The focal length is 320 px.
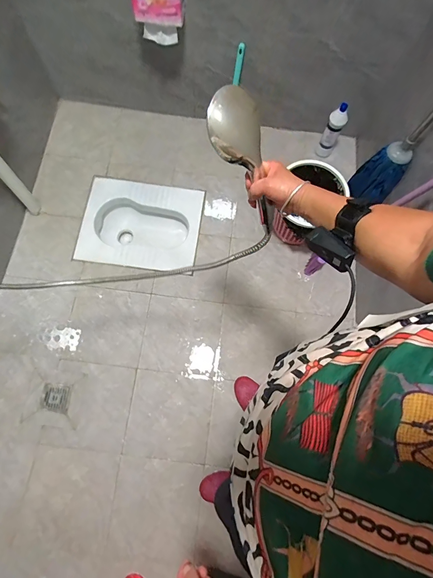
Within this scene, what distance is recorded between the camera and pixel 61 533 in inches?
42.70

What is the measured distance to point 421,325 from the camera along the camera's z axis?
0.718 feet

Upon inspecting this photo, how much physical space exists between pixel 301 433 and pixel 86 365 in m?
1.173

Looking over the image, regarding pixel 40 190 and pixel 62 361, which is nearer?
pixel 62 361

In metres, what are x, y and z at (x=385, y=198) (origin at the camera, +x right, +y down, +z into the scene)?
(0.588, -0.314, 1.130)

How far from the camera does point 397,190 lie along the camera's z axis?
109.7 cm

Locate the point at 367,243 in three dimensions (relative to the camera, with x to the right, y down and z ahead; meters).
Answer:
(0.197, -0.059, 0.423)

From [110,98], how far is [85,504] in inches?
64.62

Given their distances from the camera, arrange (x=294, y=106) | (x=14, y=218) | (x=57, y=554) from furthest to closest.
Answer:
(x=294, y=106) > (x=14, y=218) > (x=57, y=554)

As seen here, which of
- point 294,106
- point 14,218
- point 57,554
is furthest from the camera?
point 294,106

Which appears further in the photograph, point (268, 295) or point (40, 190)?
point (40, 190)

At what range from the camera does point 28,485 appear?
45.31 inches

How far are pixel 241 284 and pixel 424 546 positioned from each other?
1.227m

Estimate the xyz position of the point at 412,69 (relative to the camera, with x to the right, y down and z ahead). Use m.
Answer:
(0.742, -0.826, 1.228)

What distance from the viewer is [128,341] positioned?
4.316ft

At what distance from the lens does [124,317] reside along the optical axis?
134.2 centimetres

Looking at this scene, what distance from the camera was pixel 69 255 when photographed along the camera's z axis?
140.7 centimetres

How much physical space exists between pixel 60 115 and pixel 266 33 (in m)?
0.983

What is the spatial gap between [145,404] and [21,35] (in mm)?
1444

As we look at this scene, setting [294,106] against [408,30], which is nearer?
[408,30]

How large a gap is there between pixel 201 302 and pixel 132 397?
45.6 centimetres

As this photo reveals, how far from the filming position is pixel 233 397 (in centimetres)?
126.0

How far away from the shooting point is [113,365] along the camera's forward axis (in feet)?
4.192
